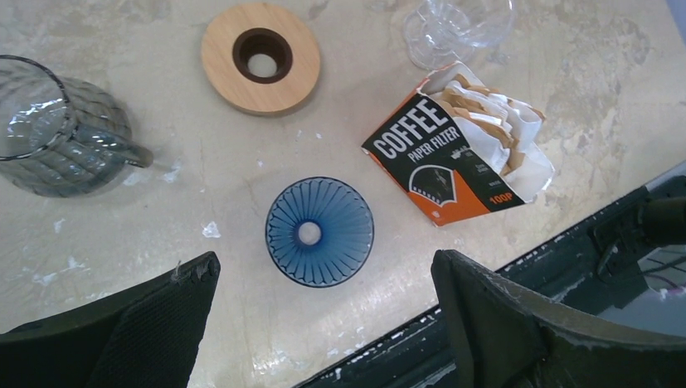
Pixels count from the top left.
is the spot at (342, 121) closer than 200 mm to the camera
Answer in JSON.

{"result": false}

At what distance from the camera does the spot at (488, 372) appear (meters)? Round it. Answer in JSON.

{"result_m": 0.10}

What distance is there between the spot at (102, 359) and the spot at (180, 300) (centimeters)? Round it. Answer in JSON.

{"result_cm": 4}

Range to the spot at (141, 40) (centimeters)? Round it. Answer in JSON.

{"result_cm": 37}

